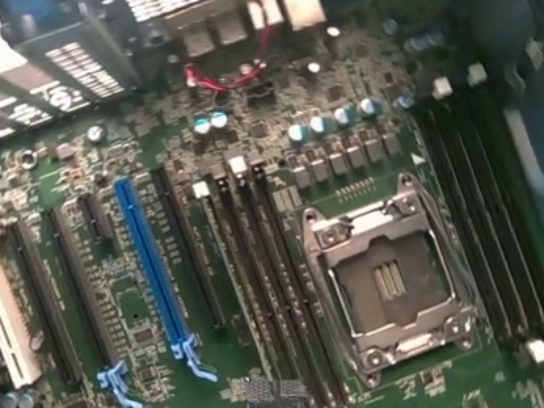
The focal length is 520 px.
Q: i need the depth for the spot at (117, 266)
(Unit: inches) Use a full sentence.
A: Looking through the camera, the spot at (117, 266) is about 10.9 inches away.
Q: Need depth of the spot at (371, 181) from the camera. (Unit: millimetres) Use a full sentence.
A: The range from the camera to the spot at (371, 181) is 285 millimetres.
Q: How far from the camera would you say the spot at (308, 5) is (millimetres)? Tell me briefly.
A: The spot at (308, 5) is at a depth of 253 millimetres.
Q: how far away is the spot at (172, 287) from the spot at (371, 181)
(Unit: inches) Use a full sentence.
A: The Euclidean distance from the spot at (371, 181) to the spot at (172, 287) measures 4.8 inches.
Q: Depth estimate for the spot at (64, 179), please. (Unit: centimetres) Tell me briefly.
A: The spot at (64, 179) sits 27.4 centimetres from the camera.
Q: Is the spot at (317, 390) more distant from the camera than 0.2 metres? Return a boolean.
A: True
